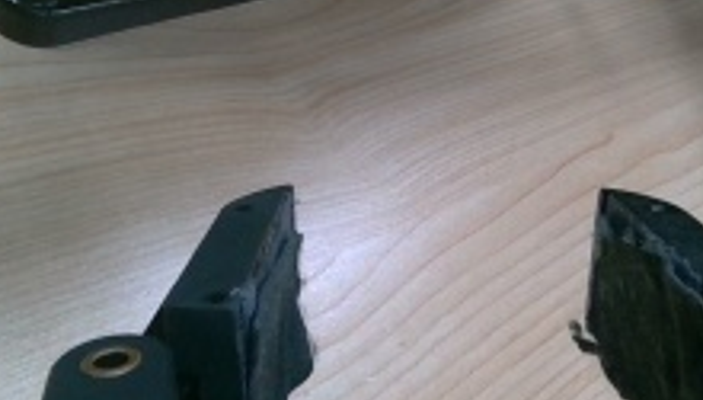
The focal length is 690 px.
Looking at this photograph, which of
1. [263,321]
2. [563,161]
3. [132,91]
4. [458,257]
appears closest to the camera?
[263,321]

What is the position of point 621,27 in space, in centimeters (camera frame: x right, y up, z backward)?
(13.5, 8.6, -34.5)

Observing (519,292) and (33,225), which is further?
(519,292)

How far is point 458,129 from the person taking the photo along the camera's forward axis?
0.254m

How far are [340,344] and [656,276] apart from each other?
0.388 feet

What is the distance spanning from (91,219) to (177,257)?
2.3cm

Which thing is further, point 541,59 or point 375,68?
point 541,59

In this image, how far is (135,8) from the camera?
20.6 cm

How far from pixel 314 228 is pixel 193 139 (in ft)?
0.143

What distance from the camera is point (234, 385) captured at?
0.247 feet

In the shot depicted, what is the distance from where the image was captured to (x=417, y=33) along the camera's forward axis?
27.0cm

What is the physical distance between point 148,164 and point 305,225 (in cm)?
4.7

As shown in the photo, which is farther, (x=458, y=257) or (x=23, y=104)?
(x=458, y=257)

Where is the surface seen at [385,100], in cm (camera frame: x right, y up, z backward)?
(1.2, 3.4, -24.4)

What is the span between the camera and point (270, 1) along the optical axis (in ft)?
0.795

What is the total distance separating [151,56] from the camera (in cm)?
20.9

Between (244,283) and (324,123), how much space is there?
0.498 ft

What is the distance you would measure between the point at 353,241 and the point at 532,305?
0.068 meters

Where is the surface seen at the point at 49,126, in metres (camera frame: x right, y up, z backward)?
(-0.079, 0.019, -0.184)

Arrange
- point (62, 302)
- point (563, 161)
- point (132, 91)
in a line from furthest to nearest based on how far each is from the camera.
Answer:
point (563, 161), point (132, 91), point (62, 302)

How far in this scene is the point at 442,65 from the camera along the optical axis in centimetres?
26.8

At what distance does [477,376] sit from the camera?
0.679ft

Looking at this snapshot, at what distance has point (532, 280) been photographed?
0.773 feet
